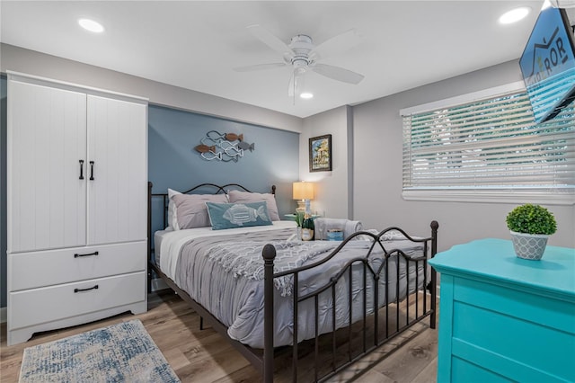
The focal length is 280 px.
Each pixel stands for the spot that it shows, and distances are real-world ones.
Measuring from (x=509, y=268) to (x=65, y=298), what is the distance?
3092 millimetres

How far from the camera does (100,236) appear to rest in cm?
256

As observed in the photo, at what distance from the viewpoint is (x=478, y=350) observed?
102 centimetres

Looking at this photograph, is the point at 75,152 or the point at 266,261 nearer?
the point at 266,261

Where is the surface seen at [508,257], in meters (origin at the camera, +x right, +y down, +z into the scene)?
(0.91, 0.27, 1.16)

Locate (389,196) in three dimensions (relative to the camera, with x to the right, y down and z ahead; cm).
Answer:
(132, 6, 363)

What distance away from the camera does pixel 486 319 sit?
1008 millimetres

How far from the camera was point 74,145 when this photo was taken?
2.44 meters

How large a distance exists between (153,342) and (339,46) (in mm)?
2661

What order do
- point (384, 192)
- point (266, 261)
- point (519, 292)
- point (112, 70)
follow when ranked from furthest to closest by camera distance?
point (384, 192), point (112, 70), point (266, 261), point (519, 292)

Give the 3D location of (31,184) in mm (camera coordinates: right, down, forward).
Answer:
(-2052, -54, 2254)

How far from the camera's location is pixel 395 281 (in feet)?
6.76

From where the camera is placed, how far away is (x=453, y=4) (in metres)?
1.91

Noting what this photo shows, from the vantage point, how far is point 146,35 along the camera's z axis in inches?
89.6

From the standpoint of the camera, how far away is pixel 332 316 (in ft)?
5.35

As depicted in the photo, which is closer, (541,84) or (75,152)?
(541,84)

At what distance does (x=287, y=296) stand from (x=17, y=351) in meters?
2.20

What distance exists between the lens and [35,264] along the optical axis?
2268mm

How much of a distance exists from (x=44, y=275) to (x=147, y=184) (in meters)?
1.17

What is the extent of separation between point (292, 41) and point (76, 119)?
197cm

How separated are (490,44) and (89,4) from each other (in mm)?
3121

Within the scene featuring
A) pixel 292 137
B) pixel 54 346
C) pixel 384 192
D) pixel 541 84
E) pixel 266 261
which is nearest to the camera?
pixel 266 261

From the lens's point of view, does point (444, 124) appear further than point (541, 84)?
Yes
